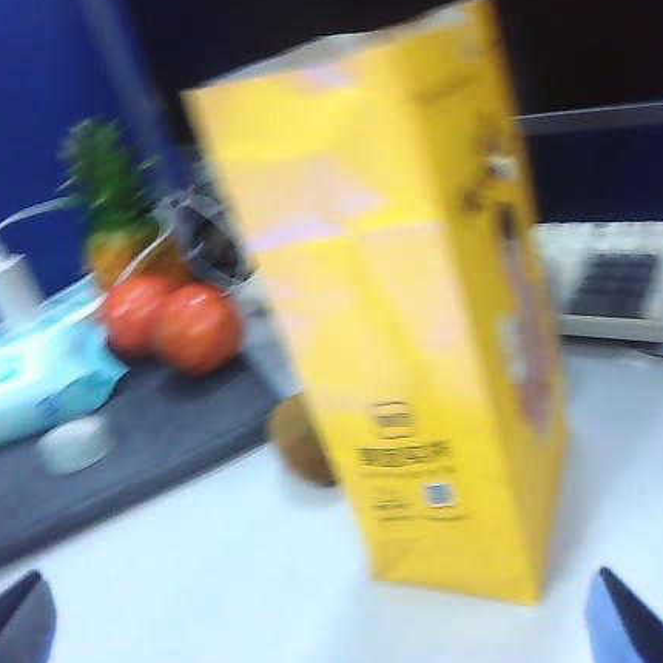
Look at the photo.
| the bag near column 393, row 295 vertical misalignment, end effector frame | 0.070 m down |
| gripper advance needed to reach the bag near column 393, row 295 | 0.195 m |
